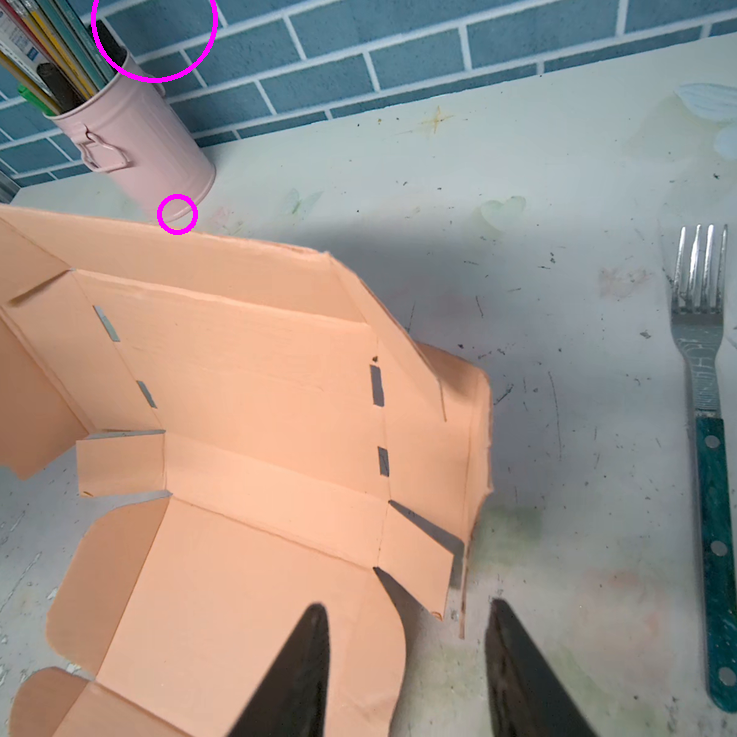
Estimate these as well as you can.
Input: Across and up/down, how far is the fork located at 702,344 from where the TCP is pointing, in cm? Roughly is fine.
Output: Right: 17 centimetres, then up: 0 centimetres
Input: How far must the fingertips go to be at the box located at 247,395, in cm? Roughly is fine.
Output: 14 centimetres
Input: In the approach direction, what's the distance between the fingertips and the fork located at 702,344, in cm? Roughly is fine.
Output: 15 centimetres
